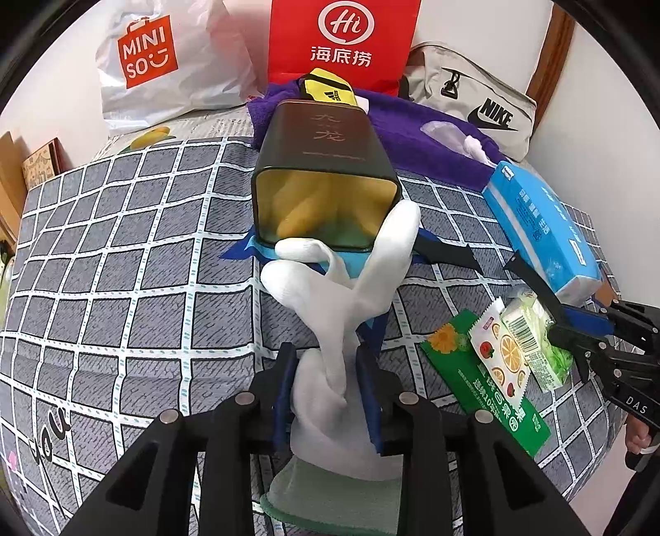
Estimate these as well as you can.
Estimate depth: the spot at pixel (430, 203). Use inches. The z-distance from the camera to the spot at pixel (430, 203) is 8.4 inches.
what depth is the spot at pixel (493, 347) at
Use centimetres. The spot at pixel (493, 347) appears at a camera distance of 13.1 centimetres.
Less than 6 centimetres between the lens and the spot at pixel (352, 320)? No.
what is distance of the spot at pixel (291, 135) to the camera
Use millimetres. Seen from the camera, the spot at pixel (291, 135) lies at a depth of 132 millimetres.
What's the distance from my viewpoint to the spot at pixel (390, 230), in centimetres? The estimated depth of the spot at pixel (390, 230) from the camera is 12.7 centimetres.
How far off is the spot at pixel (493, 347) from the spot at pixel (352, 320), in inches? Taking depth into account, the spot at pixel (352, 320) and the spot at pixel (493, 347) are 3.8 inches apart.
